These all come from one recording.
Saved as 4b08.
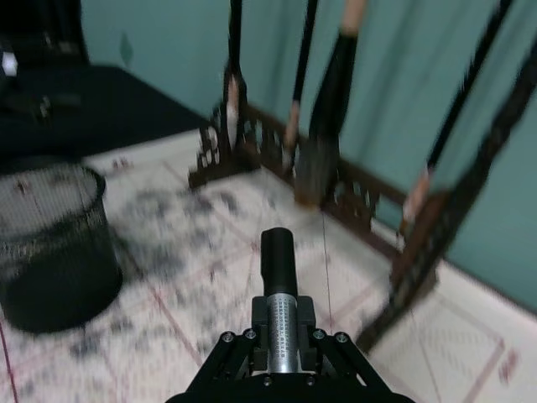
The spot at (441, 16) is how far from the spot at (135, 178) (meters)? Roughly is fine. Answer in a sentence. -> I'd say 0.27 metres.
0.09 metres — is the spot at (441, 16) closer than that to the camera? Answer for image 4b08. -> No
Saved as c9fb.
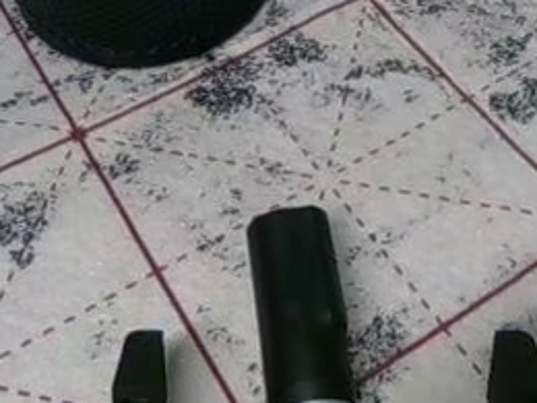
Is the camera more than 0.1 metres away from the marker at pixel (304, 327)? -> Yes
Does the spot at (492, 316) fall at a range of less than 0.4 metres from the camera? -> Yes
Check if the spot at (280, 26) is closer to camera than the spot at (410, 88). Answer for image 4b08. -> No
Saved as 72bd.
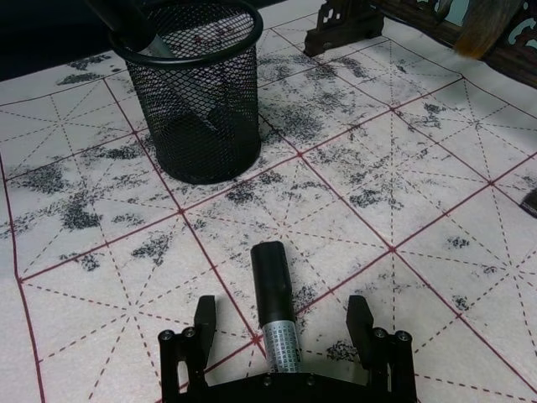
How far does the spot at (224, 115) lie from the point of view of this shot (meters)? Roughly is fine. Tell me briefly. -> Maybe 0.21 metres.
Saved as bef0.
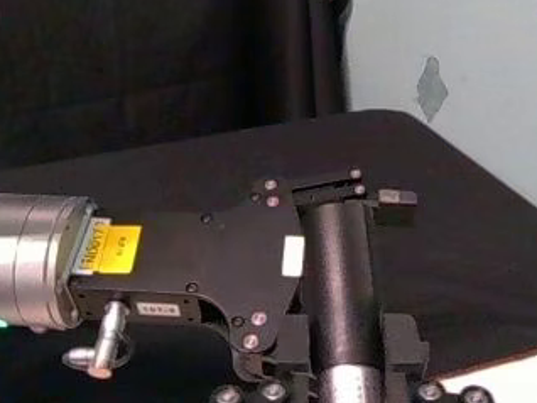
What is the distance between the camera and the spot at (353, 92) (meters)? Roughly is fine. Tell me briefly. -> 0.94 metres, roughly.
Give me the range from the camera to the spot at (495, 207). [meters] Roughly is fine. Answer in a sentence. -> The depth is 0.56 metres.
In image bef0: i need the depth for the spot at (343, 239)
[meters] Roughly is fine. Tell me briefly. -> Looks like 0.16 metres.
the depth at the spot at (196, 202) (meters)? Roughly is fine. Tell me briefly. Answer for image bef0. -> Around 0.62 metres.
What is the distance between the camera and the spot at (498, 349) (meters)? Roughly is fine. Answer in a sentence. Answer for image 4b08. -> It's about 0.20 metres away.
